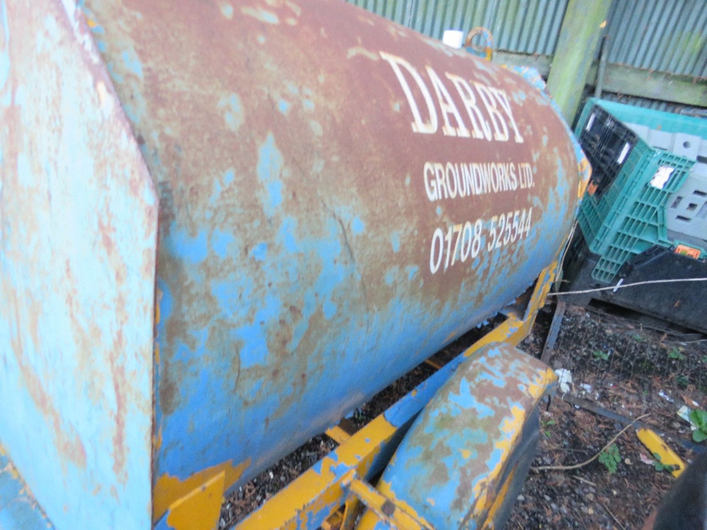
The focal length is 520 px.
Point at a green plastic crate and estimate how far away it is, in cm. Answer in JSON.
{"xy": [631, 187], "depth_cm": 211.4}
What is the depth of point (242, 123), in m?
0.673
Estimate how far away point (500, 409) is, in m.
1.090
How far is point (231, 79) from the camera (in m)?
0.677
